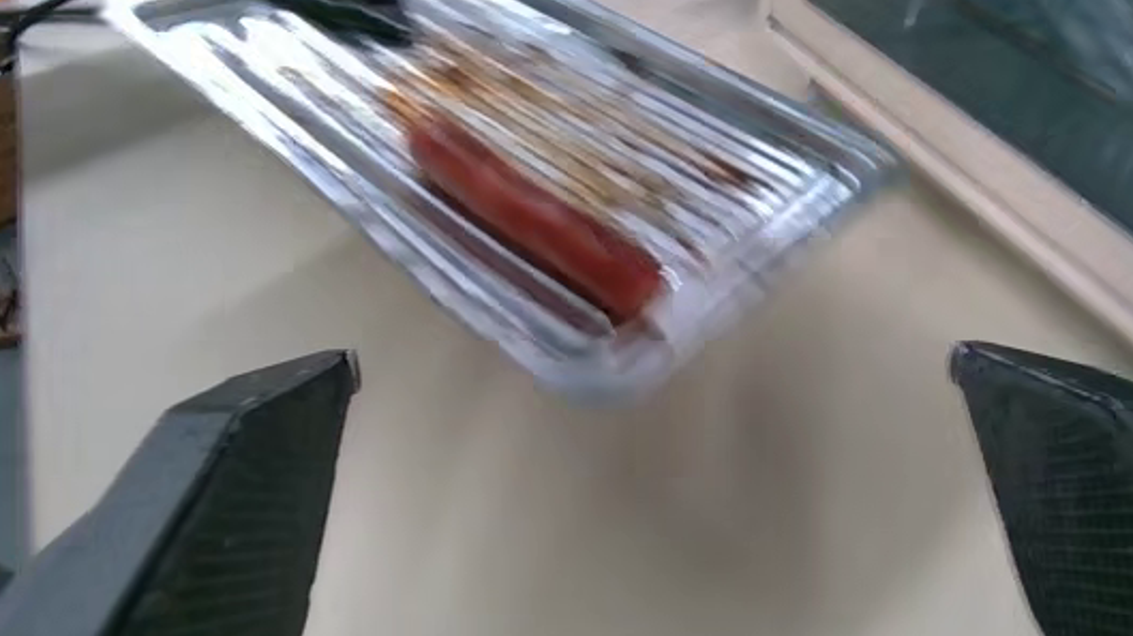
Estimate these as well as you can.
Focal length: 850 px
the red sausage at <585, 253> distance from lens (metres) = 0.187
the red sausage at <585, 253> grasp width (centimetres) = 1.5
